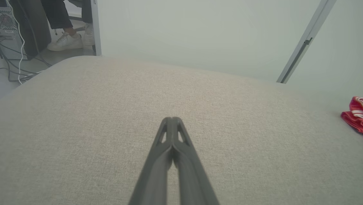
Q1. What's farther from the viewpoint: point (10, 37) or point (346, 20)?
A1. Point (10, 37)

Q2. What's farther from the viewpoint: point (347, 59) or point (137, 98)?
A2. Point (347, 59)

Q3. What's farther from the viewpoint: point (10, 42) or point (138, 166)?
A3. Point (10, 42)

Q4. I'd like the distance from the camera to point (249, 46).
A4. 80.6cm

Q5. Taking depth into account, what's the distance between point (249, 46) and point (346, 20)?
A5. 43.0cm

